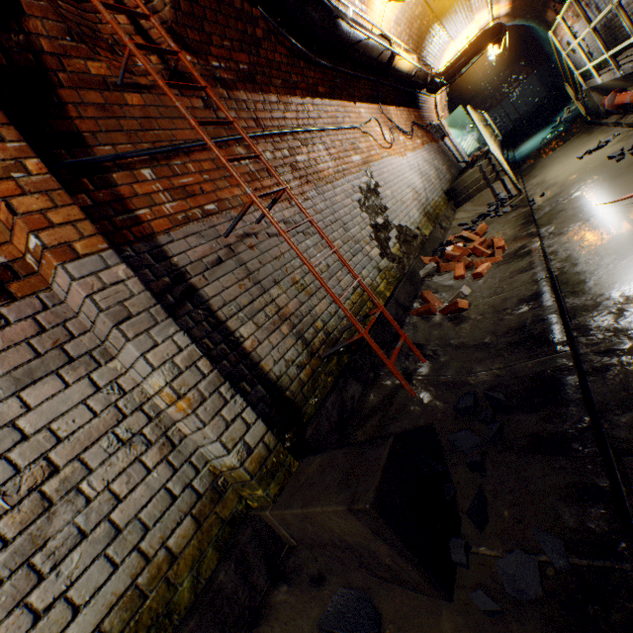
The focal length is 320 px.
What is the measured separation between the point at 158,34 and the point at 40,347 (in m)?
2.73

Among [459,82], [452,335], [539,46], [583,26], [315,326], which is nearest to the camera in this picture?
[315,326]

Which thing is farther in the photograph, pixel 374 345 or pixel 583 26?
pixel 583 26

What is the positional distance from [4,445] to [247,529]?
1118mm

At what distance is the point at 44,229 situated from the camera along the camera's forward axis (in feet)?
4.83

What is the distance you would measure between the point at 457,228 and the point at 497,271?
2819mm

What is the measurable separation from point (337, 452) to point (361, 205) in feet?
12.0

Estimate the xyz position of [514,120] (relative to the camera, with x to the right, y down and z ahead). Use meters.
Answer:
(11.47, -11.36, 18.31)

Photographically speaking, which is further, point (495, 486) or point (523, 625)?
point (495, 486)

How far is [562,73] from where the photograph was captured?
24.4 feet

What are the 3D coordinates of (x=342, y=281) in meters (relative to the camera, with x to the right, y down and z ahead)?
(0.28, -0.37, 3.36)

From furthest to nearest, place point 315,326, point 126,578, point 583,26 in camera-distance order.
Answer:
point 583,26 > point 315,326 > point 126,578

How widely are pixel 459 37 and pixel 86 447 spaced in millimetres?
15827

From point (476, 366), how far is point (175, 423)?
2105 millimetres

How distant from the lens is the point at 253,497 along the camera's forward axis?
5.62ft

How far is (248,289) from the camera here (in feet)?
8.05

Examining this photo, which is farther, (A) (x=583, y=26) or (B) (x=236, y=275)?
(A) (x=583, y=26)

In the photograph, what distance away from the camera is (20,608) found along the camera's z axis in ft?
3.66

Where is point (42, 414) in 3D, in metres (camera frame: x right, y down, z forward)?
(-1.19, 0.43, 1.37)

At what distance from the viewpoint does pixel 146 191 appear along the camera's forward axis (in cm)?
219

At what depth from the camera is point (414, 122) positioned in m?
9.56

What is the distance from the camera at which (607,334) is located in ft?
6.71

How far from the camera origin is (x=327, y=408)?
2303 mm
